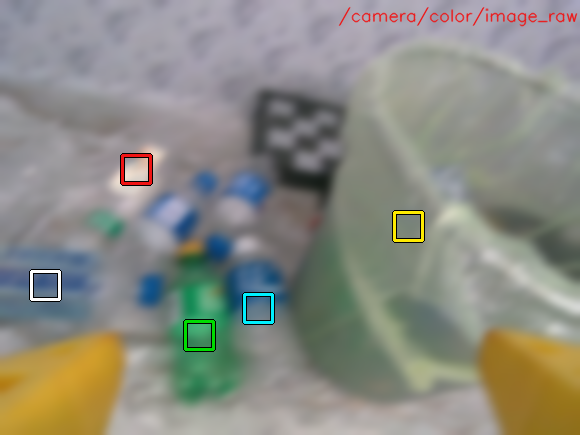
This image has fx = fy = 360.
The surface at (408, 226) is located 10 cm from the end effector's fingertips.
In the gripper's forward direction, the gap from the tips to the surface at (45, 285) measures 18 cm.
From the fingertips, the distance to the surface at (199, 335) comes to 26 cm.
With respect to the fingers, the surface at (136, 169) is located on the left.
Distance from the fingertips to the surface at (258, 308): 27 cm.
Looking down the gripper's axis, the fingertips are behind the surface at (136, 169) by 32 cm.
